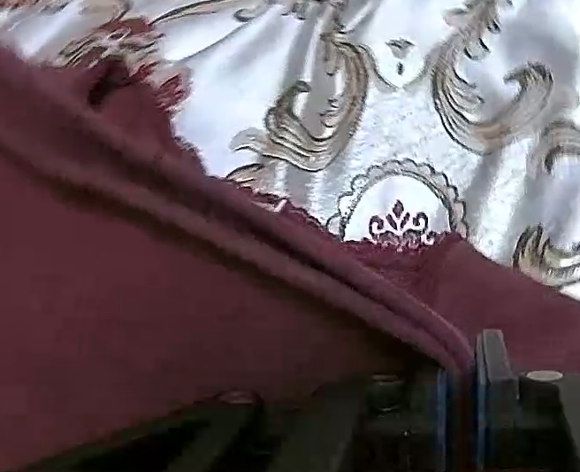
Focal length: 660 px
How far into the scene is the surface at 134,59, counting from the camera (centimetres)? around 34.4 cm
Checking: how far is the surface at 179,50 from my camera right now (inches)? around 13.6 in
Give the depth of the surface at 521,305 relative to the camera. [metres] around 0.202 m
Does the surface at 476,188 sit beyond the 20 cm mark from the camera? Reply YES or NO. YES
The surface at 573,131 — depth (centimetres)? around 25.8 cm
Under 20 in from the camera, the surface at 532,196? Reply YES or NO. YES
